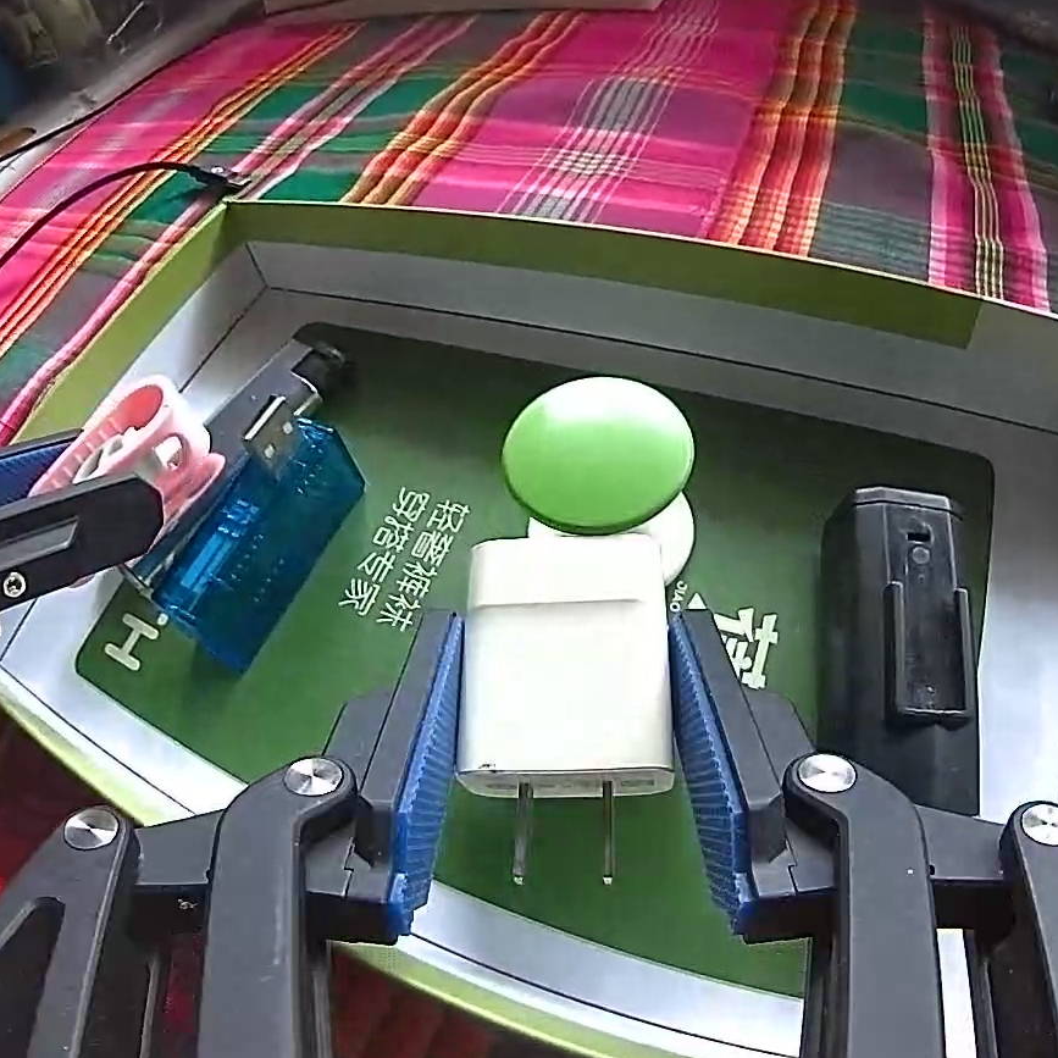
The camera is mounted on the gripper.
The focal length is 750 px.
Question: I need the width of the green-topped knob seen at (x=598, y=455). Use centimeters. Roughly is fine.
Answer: 3 centimeters

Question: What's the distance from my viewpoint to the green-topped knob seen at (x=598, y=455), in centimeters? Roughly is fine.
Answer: 13 centimeters

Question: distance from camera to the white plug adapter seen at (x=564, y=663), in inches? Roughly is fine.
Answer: 4 inches

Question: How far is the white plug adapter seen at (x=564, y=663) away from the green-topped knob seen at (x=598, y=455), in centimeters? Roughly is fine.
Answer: 4 centimeters

